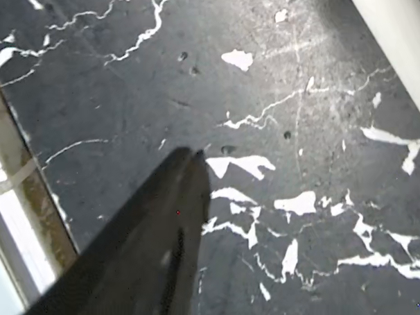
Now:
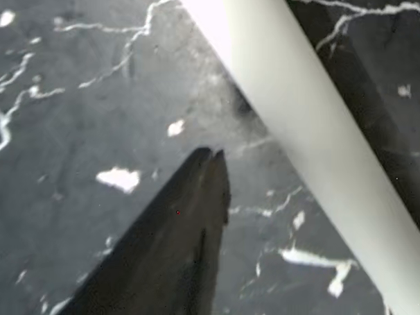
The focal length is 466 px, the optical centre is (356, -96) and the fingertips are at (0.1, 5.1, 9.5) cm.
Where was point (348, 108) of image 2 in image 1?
out of view
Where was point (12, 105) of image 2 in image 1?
out of view
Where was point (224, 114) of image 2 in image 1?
[318, 5]
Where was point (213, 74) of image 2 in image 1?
out of view
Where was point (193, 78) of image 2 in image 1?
out of view
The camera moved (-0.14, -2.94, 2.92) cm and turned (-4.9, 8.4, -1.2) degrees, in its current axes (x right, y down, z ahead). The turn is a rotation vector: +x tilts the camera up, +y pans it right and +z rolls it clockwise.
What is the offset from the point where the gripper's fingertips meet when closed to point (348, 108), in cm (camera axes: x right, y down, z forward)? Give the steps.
Match in image 1: out of view, so can't triangulate
Depth by eye ≈ 10.6 cm
Right of the camera ≈ -0.2 cm
Down from the camera ≈ 4.3 cm
From the fingertips = (right, down, depth) − fingertips = (-0.2, 4.3, 10.6) − (0.1, 5.1, 9.5) = (-0.3, -0.8, 1.1) cm
If I closed now, would that point be between the fingertips? maybe
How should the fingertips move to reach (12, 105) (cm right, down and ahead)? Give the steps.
Match in image 1: out of view, so can't triangulate
Depth by eye ≈ 10.5 cm
Right of the camera ≈ -7.7 cm
Down from the camera ≈ 4.2 cm
From the fingertips = (right, down, depth) − fingertips = (-7.7, 4.2, 10.5) − (0.1, 5.1, 9.5) = (-7.8, -0.9, 1.0) cm
If I closed now, would that point be between the fingertips? no
